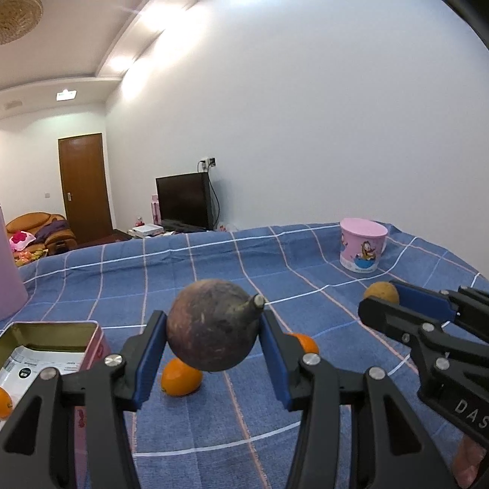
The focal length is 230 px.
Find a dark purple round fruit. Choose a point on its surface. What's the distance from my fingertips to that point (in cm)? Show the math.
Where the fingertips would meet: at (212, 317), depth: about 13.1 cm
Dark purple round fruit: at (213, 316), depth: about 9.8 cm
Forward = object depth - fingertip depth = 9.8 - 13.1 = -3.3 cm
Right of the fingertips: about 0.1 cm
Down from the fingertips: about -0.9 cm
Distance = sqrt(forward^2 + right^2 + down^2) = sqrt((-3.3)^2 + 0.1^2 + (-0.9)^2) = 3.4 cm
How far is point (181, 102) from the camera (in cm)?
173.4
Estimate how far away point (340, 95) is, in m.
0.785
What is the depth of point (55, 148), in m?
3.051
